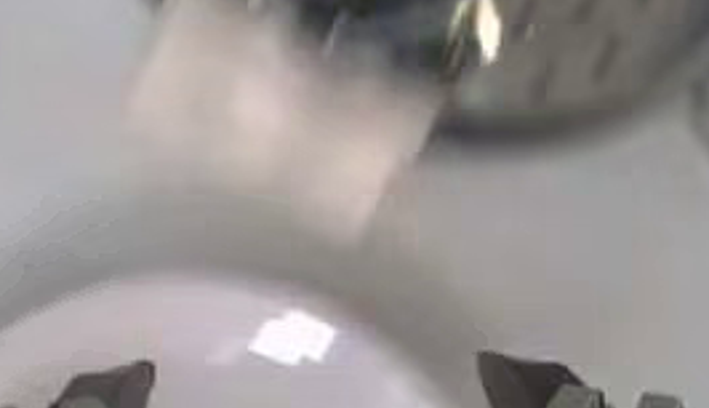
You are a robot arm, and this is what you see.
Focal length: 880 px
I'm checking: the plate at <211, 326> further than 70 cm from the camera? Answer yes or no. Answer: No
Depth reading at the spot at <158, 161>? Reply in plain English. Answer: From the lens, the spot at <158, 161> is about 44.4 cm away.
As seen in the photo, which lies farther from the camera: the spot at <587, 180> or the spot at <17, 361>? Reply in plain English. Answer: Given the spot at <587, 180> and the spot at <17, 361>, the farther one from the lens is the spot at <587, 180>.
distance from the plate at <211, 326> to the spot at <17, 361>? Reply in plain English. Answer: A straight line from the plate at <211, 326> to the spot at <17, 361> would be 9.3 cm long.
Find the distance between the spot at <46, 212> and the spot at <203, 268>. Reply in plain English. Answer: A straight line from the spot at <46, 212> to the spot at <203, 268> would be 8.4 cm long.
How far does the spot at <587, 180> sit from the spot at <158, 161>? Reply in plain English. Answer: The actual distance between the spot at <158, 161> and the spot at <587, 180> is close to 22.6 cm.
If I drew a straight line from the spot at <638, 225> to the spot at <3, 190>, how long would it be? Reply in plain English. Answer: The spot at <3, 190> lies at a distance from the spot at <638, 225> of about 33.1 cm.
